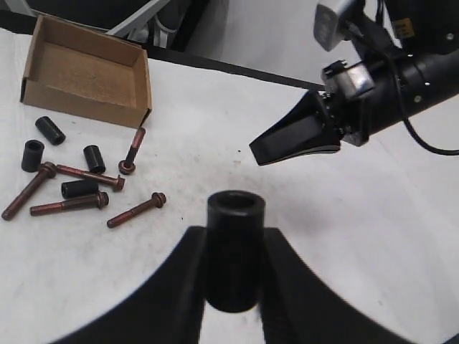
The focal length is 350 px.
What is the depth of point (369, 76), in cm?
25.5
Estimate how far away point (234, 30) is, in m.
1.428
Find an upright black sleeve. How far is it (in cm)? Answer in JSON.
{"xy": [235, 268], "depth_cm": 10.6}
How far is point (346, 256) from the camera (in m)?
0.535
